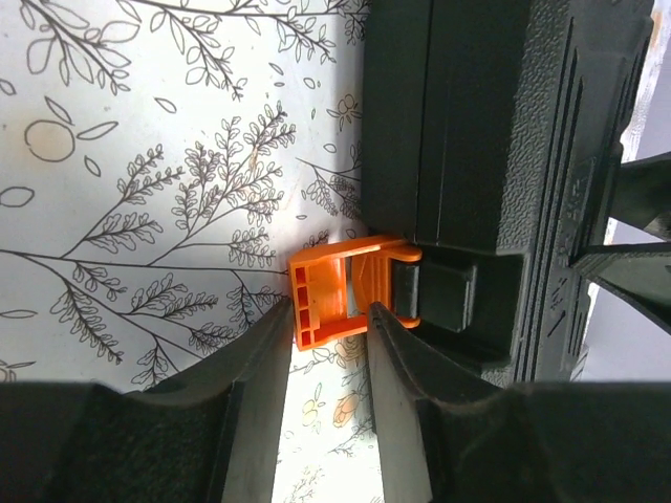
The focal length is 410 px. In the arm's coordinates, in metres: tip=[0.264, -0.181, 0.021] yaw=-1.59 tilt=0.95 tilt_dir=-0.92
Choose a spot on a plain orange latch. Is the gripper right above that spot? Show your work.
Plain orange latch: pixel (318, 269)
Where the gripper would land: (316, 303)
Gap right in the picture ≈ 0.002 m
Gap up in the picture ≈ 0.012 m
Picture right, in the arm's axes = (cos(yaw), sin(yaw)) = (cos(-1.59), sin(-1.59)) = (-0.019, -1.000)
Picture up, in the arm's axes = (-sin(yaw), cos(yaw)) = (1.000, -0.019)
Move = gap right × picture right + gap up × picture up = 0.002 × (-0.019, -1.000) + 0.012 × (1.000, -0.019) = (0.012, -0.002) m
Target = tip + move = (0.264, -0.181) + (0.012, -0.002) = (0.276, -0.183) m
Length of the move = √(0.012² + (-0.002)²) = 0.012 m
Lined up (within 0.02 m)? 0.012 < 0.02, so yes
